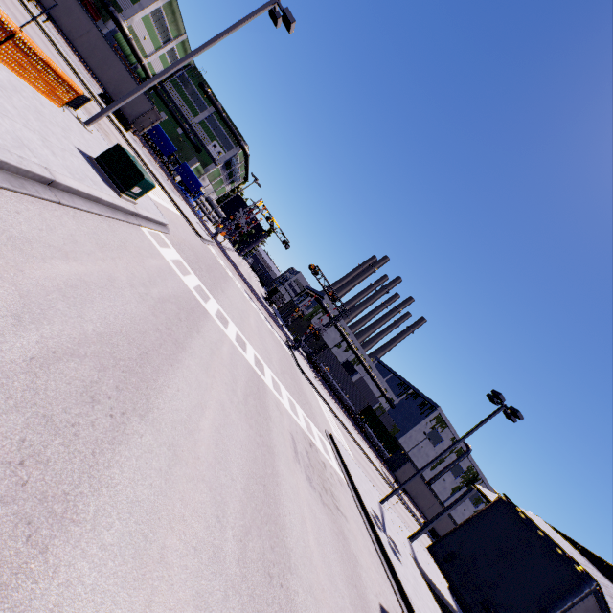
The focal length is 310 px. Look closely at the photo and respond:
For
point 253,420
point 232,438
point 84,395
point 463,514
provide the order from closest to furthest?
point 84,395, point 232,438, point 253,420, point 463,514

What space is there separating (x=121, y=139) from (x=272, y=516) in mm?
27804

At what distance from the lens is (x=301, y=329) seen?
214 feet

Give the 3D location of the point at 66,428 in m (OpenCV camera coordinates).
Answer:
(-2.53, 1.29, 3.23)

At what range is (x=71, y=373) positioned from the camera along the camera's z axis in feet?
12.4

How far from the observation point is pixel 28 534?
235 cm

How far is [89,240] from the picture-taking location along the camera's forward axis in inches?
265

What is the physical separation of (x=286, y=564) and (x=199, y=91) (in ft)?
231

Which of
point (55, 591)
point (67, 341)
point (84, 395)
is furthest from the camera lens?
point (67, 341)

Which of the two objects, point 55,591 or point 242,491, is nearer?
point 55,591

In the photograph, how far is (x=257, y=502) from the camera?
5.83 m

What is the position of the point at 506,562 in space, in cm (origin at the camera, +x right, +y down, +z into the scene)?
(513, 658, 787)

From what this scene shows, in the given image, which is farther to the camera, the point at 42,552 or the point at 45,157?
the point at 45,157

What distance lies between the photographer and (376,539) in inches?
479

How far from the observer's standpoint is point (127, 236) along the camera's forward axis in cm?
938

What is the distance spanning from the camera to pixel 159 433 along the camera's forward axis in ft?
15.0

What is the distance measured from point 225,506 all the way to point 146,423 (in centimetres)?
184

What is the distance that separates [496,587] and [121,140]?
3108cm

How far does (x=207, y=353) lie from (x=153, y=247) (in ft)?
16.6

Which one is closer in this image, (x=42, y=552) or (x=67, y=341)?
(x=42, y=552)

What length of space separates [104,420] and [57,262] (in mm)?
2981

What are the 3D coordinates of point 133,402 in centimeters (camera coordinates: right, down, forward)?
(-253, 141, 449)

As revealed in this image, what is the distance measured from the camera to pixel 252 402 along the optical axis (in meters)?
9.66
